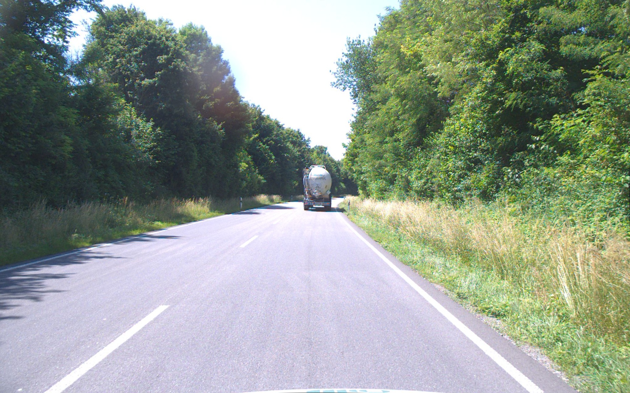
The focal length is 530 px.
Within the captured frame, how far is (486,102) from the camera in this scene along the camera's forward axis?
17591mm

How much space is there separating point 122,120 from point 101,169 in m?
5.27

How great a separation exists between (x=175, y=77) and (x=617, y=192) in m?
33.9

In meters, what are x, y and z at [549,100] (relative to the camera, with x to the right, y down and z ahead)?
(6.93, -2.69, 16.04)

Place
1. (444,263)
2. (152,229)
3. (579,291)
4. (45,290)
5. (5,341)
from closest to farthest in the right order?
(5,341)
(579,291)
(45,290)
(444,263)
(152,229)

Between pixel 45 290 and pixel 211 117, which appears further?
pixel 211 117

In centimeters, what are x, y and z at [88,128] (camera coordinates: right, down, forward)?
(-1134, -300, 2590)

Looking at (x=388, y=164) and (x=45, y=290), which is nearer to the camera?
(x=45, y=290)

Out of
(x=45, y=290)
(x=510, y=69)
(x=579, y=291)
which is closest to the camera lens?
(x=579, y=291)

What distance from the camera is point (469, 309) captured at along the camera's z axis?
7293 millimetres

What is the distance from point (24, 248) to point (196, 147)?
1339 inches

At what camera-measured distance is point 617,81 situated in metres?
11.9

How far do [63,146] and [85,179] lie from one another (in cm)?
192

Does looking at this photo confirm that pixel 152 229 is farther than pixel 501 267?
Yes

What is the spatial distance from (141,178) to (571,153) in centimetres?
2784

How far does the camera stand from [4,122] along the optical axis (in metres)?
20.3

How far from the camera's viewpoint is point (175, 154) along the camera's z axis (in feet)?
138

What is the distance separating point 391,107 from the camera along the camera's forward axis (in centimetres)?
3305

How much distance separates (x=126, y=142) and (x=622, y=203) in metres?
29.3

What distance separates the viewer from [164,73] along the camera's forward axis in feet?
124

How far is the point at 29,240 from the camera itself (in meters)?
14.2

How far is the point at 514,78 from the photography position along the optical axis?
1684 centimetres

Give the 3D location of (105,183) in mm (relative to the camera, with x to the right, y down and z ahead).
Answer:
(-12067, -507, 29729)
